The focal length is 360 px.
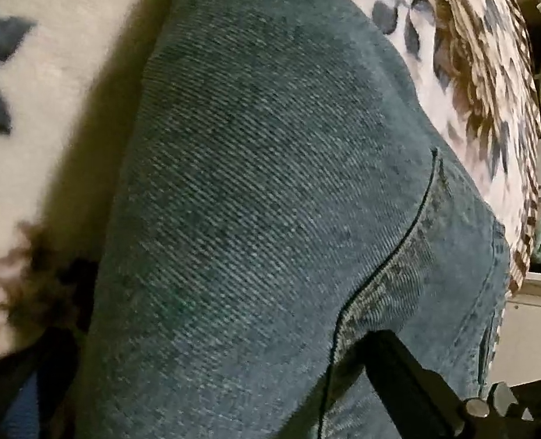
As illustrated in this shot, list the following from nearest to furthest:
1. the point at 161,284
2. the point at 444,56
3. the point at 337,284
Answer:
1. the point at 161,284
2. the point at 337,284
3. the point at 444,56

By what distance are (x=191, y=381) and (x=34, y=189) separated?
6.5cm

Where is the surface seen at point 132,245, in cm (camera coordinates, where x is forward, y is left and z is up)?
(7.5, 3.1, -0.6)

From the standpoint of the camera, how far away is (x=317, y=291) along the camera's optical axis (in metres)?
0.094

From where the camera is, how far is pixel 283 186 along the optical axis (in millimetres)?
84

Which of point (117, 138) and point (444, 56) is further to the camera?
point (444, 56)

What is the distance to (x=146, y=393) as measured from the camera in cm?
7.1

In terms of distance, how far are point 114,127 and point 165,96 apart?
23 mm

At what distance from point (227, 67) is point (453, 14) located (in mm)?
222

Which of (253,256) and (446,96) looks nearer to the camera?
(253,256)

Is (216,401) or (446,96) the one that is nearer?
(216,401)

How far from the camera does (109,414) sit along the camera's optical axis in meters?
0.070

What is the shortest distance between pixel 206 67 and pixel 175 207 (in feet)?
0.111

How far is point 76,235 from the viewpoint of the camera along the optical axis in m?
0.090

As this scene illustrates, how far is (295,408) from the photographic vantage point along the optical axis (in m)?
0.097

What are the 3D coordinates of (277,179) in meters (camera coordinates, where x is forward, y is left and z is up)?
(0.083, -0.002, 0.009)

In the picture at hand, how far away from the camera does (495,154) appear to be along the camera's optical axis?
257mm

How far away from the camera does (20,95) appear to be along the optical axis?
0.237 ft

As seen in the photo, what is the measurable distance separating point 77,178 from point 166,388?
6.1 centimetres

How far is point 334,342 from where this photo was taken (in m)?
0.103

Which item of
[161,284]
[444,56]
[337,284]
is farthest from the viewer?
[444,56]

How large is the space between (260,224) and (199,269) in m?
0.017

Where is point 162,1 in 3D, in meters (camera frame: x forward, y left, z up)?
(0.090, 0.030, 0.066)
